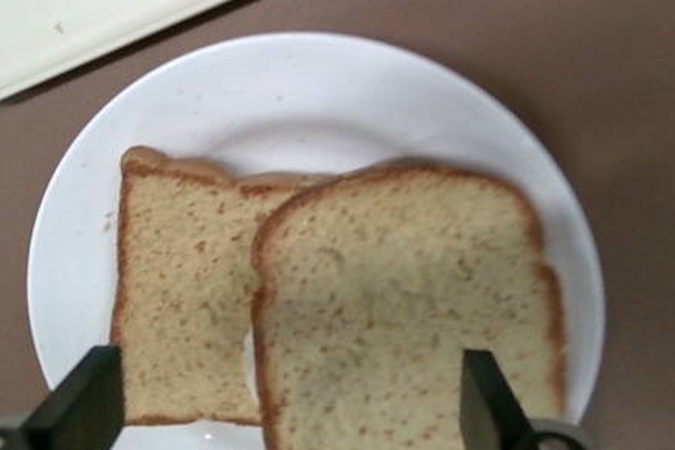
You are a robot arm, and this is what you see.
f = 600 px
Input: How much should the hand move in the plane normal to the approach direction to point right at the round plain white plate near 294,100?
Output: Left by 0.2 in, up by 2.8 in.
Input: Estimate how much forward motion is left before the fingertips draw level with the round plain white plate near 294,100.
Output: 2.8 in.
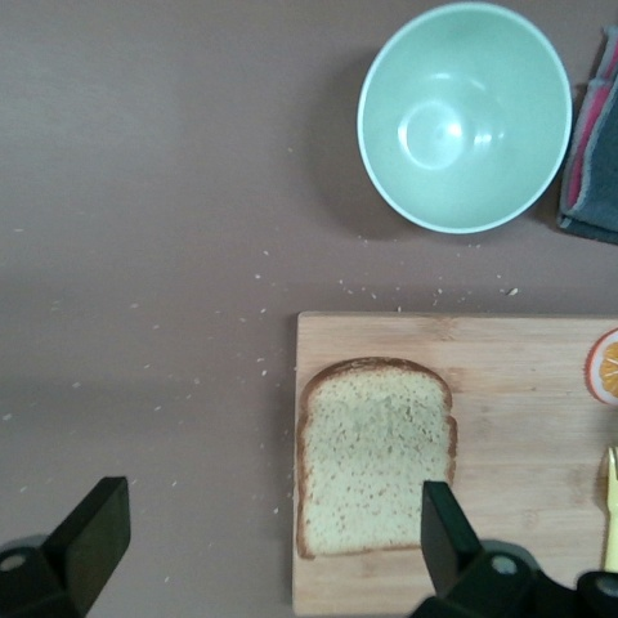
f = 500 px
Input: How much should the hand move in the plane normal to the approach direction to point right at the blue bowl near 465,108?
Output: Right by 4.2 in, up by 6.6 in.
Input: Estimate how much forward motion is left before the fingertips draw level with the wooden cutting board near 536,434.
Output: 7.4 in.
